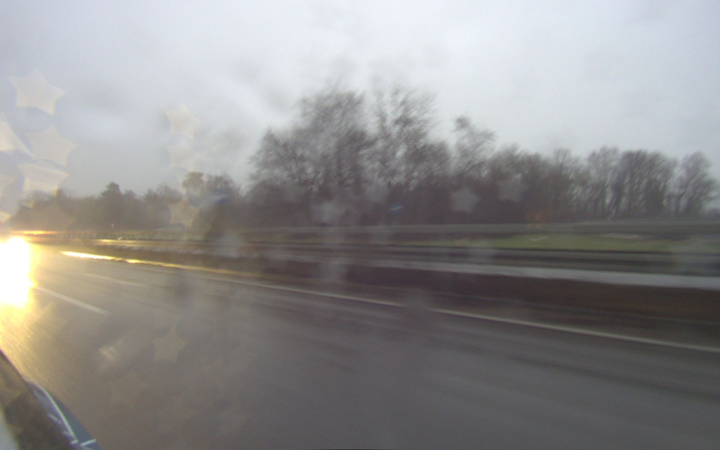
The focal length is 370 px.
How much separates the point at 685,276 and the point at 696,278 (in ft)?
0.53

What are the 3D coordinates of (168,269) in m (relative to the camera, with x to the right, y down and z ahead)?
(-7.05, 1.68, 14.23)

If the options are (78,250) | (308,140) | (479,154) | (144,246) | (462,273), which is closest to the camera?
(308,140)

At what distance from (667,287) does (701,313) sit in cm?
107

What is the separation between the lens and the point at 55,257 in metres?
22.2

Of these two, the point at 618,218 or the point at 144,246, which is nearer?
the point at 618,218

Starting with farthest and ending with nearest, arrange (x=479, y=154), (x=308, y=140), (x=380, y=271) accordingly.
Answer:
(x=479, y=154) > (x=380, y=271) > (x=308, y=140)

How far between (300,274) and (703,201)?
8.27m

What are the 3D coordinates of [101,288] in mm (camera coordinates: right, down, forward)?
(-6526, 1611, 9637)

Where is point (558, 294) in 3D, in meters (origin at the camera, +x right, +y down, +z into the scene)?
(3.50, 1.18, 6.42)

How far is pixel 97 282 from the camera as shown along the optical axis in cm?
1077

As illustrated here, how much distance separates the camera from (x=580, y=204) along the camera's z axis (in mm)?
6972

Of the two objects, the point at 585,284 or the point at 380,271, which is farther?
the point at 380,271

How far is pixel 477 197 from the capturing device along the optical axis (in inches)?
322

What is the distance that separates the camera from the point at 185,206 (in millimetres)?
14374

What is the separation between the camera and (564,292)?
638 cm

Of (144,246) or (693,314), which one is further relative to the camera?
(144,246)

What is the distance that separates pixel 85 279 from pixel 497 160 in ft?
40.2

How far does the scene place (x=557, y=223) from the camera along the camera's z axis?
7179mm

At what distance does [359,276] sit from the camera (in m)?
9.45

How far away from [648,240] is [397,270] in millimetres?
5118

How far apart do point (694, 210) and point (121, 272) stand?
1550cm

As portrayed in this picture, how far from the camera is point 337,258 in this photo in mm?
11609
